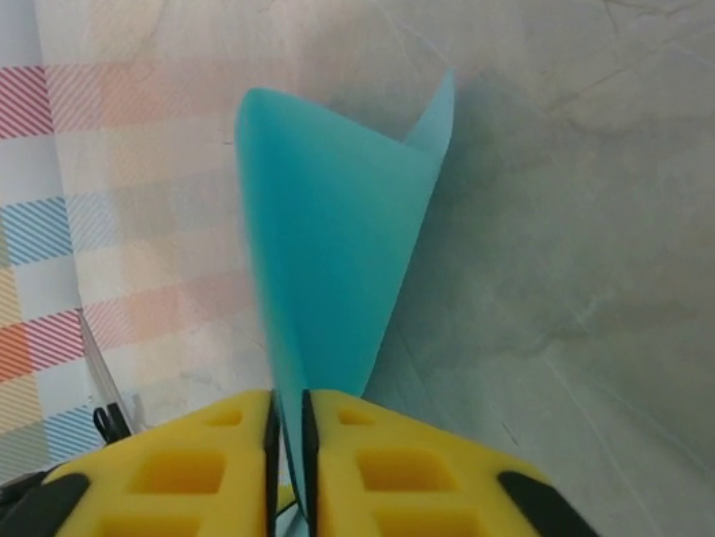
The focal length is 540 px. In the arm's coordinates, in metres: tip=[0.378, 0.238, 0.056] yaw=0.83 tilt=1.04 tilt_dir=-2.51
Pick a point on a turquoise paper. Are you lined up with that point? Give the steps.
Turquoise paper: at (337, 192)
Spot straight below the gripper: (468, 346)
Gap right in the picture ≈ -0.023 m
Gap up in the picture ≈ 0.032 m
Picture right, in the arm's axes = (cos(yaw), sin(yaw)) = (cos(0.83), sin(0.83)) = (0.675, 0.738)
Picture up, in the arm's axes = (-sin(yaw), cos(yaw)) = (-0.738, 0.675)
Move = gap right × picture right + gap up × picture up = -0.023 × (0.675, 0.738) + 0.032 × (-0.738, 0.675) = (-0.039, 0.005) m
Target = tip + move = (0.378, 0.238) + (-0.039, 0.005) = (0.339, 0.243) m
Distance to move = √((-0.039)² + 0.005²) = 0.039 m
Lined up (within 0.02 m)? 0.039 ≥ 0.02, so no
